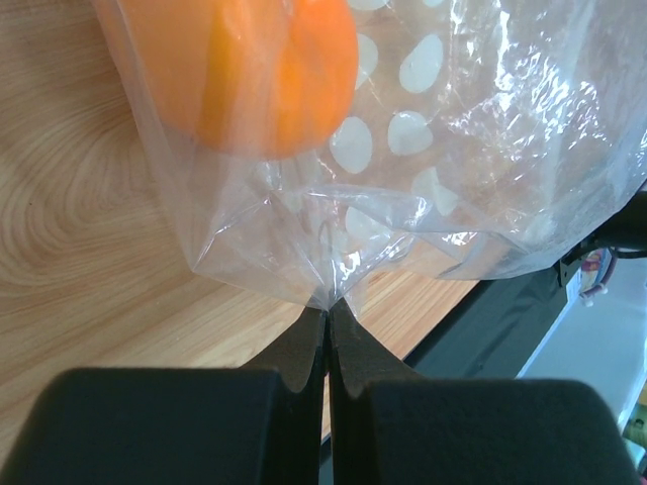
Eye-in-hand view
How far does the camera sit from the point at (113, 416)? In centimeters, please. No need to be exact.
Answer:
I'd say 3 centimeters.
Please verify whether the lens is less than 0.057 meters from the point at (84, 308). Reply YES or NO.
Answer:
NO
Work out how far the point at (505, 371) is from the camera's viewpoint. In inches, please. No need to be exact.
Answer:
Maybe 14 inches.
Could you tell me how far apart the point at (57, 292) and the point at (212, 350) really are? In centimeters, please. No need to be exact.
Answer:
The distance is about 7 centimeters.
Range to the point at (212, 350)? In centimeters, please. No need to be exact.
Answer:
17 centimeters or so.
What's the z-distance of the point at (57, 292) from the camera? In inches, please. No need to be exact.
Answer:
Maybe 5 inches.
